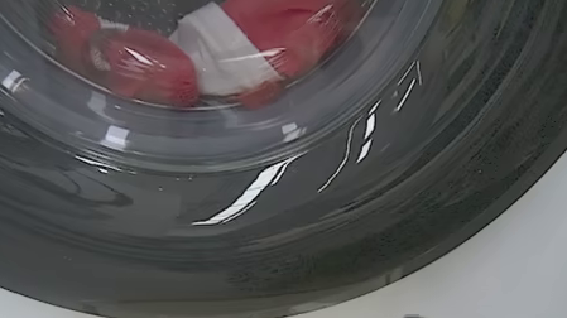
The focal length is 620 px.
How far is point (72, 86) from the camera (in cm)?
41.0
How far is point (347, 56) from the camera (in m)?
0.399
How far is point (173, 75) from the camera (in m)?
0.432
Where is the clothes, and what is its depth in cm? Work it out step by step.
Location: (280, 18)
Edges: (74, 67), (346, 34)
Apparent span = √((346 - 74)² + (67 - 34)²) = 274 px
Physical span ≈ 18.7 cm
Depth = focal length · physical span / apparent span = 620 · 18.7 / 274 = 42.3 cm
